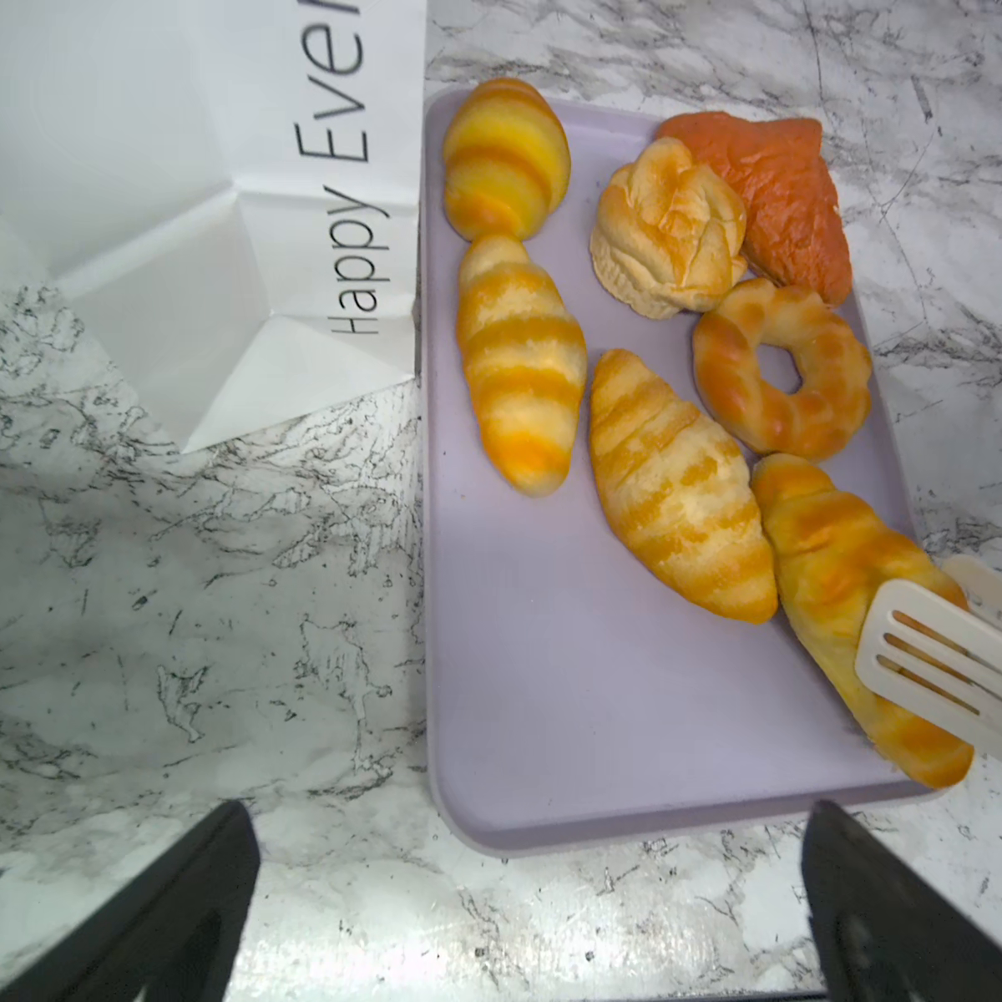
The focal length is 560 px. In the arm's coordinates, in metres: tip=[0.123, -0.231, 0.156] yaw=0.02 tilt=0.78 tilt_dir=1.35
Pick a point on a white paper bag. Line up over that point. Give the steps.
White paper bag: pixel (190, 144)
Spot straight below the gripper: (436, 749)
Error right in the picture ≈ -0.084 m
Error up in the picture ≈ 0.158 m
Picture right, in the arm's axes = (cos(yaw), sin(yaw)) = (cos(0.02), sin(0.02)) = (1.000, 0.020)
Picture up, in the arm's axes = (-sin(yaw), cos(yaw)) = (-0.020, 1.000)
Move = error right × picture right + error up × picture up = -0.084 × (1.000, 0.020) + 0.158 × (-0.020, 1.000) = (-0.087, 0.156) m
New position = tip + move = (0.123, -0.231) + (-0.087, 0.156) = (0.036, -0.075) m
Distance to move = √((-0.087)² + 0.156²) = 0.179 m
Lined up already (within 0.02 m)? 0.179 ≥ 0.02, so no
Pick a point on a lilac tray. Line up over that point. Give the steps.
Lilac tray: pixel (624, 715)
Spot straight below the gripper: (436, 749)
Error right in the picture ≈ 0.086 m
Error up in the picture ≈ 0.011 m
Picture right, in the arm's axes = (cos(yaw), sin(yaw)) = (cos(0.02), sin(0.02)) = (1.000, 0.020)
Picture up, in the arm's axes = (-sin(yaw), cos(yaw)) = (-0.020, 1.000)
Move = error right × picture right + error up × picture up = 0.086 × (1.000, 0.020) + 0.011 × (-0.020, 1.000) = (0.086, 0.013) m
New position = tip + move = (0.123, -0.231) + (0.086, 0.013) = (0.209, -0.218) m
Distance to move = √(0.086² + 0.013²) = 0.087 m
Lined up already (within 0.02 m)? 0.087 ≥ 0.02, so no
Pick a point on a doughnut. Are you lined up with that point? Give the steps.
Doughnut: pixel (802, 422)
Spot straight below the gripper: (436, 749)
Error right in the picture ≈ 0.185 m
Error up in the picture ≈ 0.147 m
Picture right, in the arm's axes = (cos(yaw), sin(yaw)) = (cos(0.02), sin(0.02)) = (1.000, 0.020)
Picture up, in the arm's axes = (-sin(yaw), cos(yaw)) = (-0.020, 1.000)
Move = error right × picture right + error up × picture up = 0.185 × (1.000, 0.020) + 0.147 × (-0.020, 1.000) = (0.182, 0.151) m
New position = tip + move = (0.123, -0.231) + (0.182, 0.151) = (0.305, -0.080) m
Distance to move = √(0.182² + 0.151²) = 0.236 m
Lined up (within 0.02 m)? 0.236 ≥ 0.02, so no
